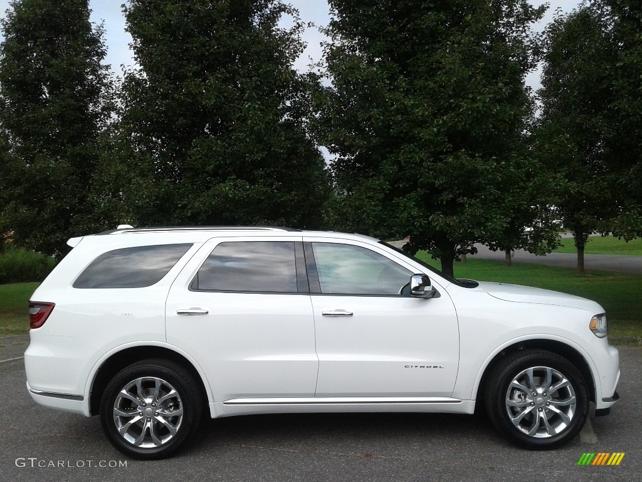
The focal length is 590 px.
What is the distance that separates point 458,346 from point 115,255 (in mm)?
2868

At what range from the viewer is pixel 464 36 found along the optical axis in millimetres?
9719

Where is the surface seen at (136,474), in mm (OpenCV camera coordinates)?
(-1337, 1693, 4273)

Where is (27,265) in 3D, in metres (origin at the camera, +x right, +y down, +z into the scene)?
(-16.62, 1.40, 33.34)

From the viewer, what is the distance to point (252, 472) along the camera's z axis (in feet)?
14.0

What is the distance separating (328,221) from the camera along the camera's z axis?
10016mm

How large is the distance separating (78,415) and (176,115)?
6.79 metres

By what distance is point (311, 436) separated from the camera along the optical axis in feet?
16.6

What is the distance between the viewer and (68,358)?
179 inches

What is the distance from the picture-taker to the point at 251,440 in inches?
196

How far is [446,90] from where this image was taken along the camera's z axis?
9492mm

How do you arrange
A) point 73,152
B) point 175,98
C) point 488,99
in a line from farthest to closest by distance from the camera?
point 73,152
point 175,98
point 488,99

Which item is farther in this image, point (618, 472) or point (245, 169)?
point (245, 169)

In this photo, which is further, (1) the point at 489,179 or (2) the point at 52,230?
(2) the point at 52,230

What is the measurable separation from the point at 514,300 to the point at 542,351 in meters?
0.45

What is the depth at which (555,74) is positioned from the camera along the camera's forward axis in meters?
13.4

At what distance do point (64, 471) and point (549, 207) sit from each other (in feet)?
29.0

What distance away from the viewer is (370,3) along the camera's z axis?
35.4 feet

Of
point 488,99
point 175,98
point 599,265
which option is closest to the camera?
point 488,99

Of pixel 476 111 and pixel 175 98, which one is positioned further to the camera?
pixel 175 98

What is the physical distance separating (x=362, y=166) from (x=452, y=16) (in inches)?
123

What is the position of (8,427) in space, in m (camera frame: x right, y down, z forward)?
(-2.89, 1.72, 5.44)

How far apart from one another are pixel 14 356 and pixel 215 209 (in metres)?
4.10
